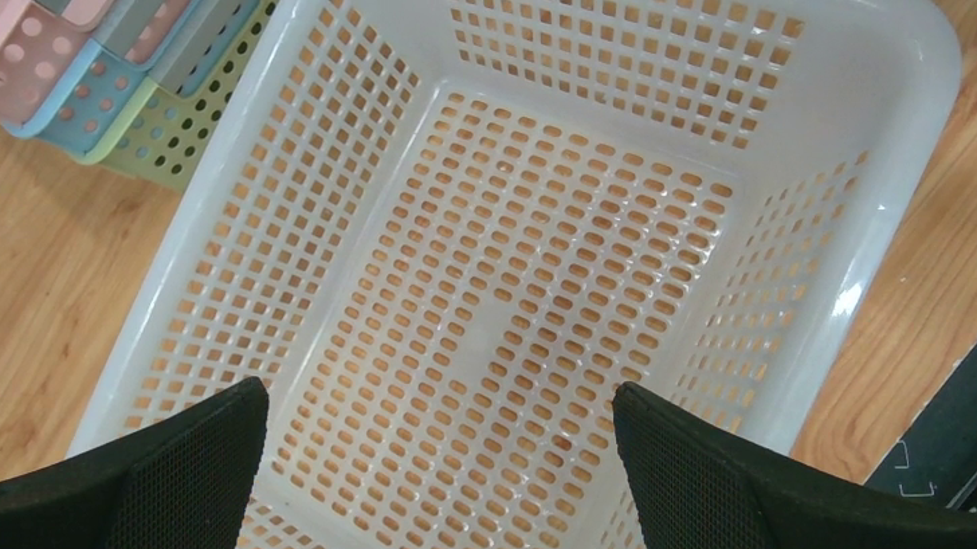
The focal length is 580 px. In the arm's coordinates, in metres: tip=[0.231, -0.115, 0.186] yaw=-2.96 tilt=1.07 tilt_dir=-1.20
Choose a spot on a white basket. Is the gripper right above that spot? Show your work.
White basket: at (546, 193)
Where the gripper would land: (546, 405)
Gap right in the picture ~ 0.002 m
Gap up in the picture ~ 0.119 m
Picture right, in the arm's axes = (cos(yaw), sin(yaw)) = (cos(-2.96), sin(-2.96)) = (-0.984, -0.181)
Picture up, in the arm's axes = (-sin(yaw), cos(yaw)) = (0.181, -0.984)
Move = gap right * picture right + gap up * picture up = 0.002 * (-0.984, -0.181) + 0.119 * (0.181, -0.984) = (0.020, -0.117) m
New position = tip + move = (0.231, -0.115) + (0.020, -0.117) = (0.251, -0.232) m
Length of the move = sqrt(0.020**2 + (-0.117)**2) = 0.119 m
Lined up (within 0.02 m)? 0.119 >= 0.02, so no
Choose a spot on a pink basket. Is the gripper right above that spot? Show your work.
Pink basket: at (14, 55)
Where the gripper would land: (546, 405)
Gap right in the picture ~ -0.217 m
Gap up in the picture ~ 0.153 m
Picture right, in the arm's axes = (cos(yaw), sin(yaw)) = (cos(-2.96), sin(-2.96)) = (-0.984, -0.181)
Picture up, in the arm's axes = (-sin(yaw), cos(yaw)) = (0.181, -0.984)
Move = gap right * picture right + gap up * picture up = -0.217 * (-0.984, -0.181) + 0.153 * (0.181, -0.984) = (0.241, -0.111) m
New position = tip + move = (0.231, -0.115) + (0.241, -0.111) = (0.472, -0.226) m
Length of the move = sqrt(0.241**2 + (-0.111)**2) = 0.265 m
Lined up (within 0.02 m)? 0.265 >= 0.02, so no
